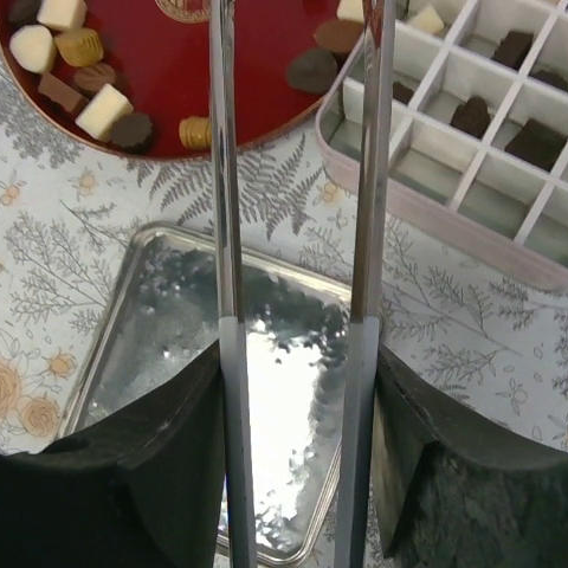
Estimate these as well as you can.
Query: If this photo were cut into a left photo and a right photo, which one, right or left, would the red plate at x=155, y=42 mostly be missing from? Format: JSON
Result: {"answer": "right"}
Query: Should the camera swing left or right to carry the red plate at x=155, y=42 away from the centre of the view? Format: JSON
Result: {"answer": "right"}
